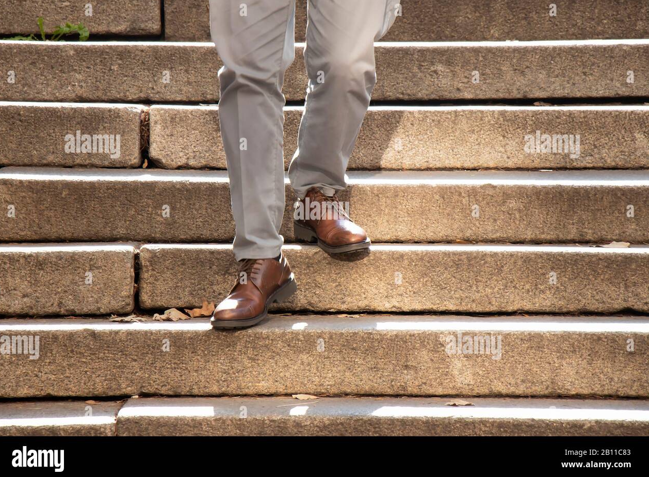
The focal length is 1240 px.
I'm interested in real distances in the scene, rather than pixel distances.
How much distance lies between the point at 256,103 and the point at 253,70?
11cm

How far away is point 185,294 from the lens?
15.4ft

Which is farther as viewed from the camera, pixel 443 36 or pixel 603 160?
pixel 443 36

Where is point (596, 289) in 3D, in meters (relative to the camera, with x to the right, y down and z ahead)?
(1.01, 0.19, 4.63)

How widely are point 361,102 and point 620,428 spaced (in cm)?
146

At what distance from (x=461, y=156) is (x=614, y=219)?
0.88 metres

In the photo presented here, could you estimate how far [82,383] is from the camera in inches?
169

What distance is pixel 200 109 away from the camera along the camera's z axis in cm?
550

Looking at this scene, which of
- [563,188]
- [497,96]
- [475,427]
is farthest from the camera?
[497,96]

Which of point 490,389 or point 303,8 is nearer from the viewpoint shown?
point 490,389

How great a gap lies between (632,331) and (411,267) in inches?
34.1

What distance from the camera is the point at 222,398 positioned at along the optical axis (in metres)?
4.29

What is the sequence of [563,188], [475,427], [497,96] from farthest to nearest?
[497,96]
[563,188]
[475,427]

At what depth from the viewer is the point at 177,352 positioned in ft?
14.1

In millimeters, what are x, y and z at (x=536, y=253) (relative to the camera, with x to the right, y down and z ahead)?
(794, 58, 4643)

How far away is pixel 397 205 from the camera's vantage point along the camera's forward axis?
5.04 m

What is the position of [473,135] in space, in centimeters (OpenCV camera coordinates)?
(66, -46, 551)

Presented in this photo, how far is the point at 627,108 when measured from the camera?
549 cm

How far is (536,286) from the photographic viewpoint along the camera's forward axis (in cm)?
464

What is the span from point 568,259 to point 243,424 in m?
1.43

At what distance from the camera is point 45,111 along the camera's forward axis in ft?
17.4

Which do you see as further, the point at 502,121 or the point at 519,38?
the point at 519,38

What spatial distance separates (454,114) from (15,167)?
1.93 m
